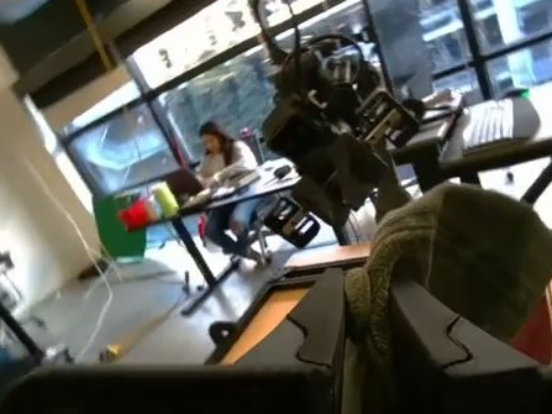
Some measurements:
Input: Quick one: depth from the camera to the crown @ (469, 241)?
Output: About 120 millimeters.
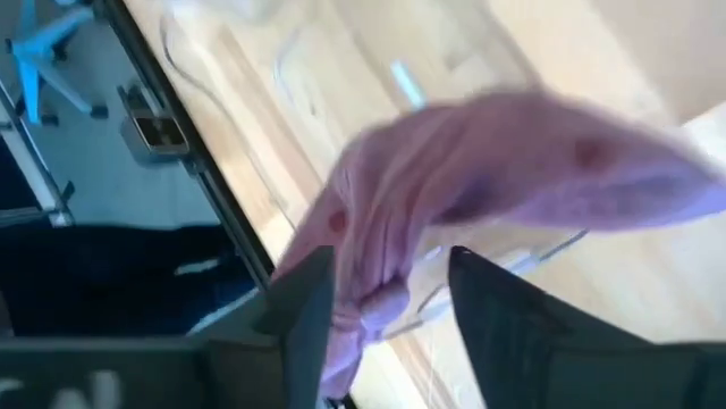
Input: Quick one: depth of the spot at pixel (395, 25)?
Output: About 280 millimeters.
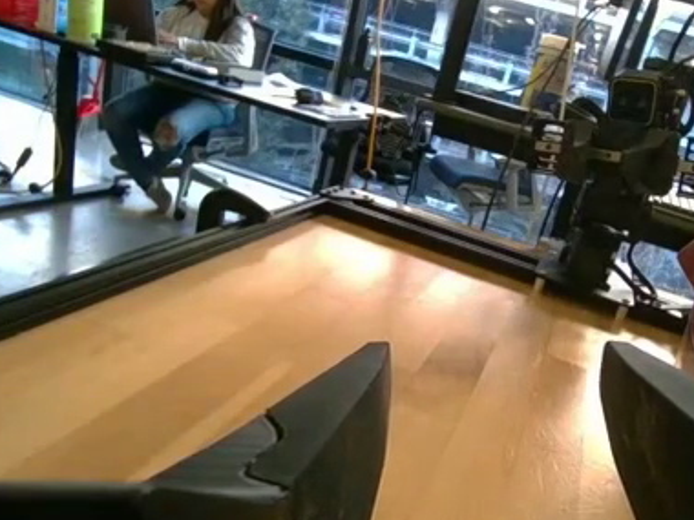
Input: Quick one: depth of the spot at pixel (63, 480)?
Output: About 318 millimeters.
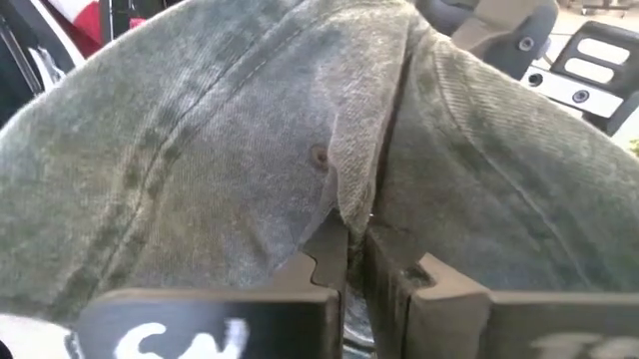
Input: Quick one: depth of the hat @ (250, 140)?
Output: About 114 millimeters.
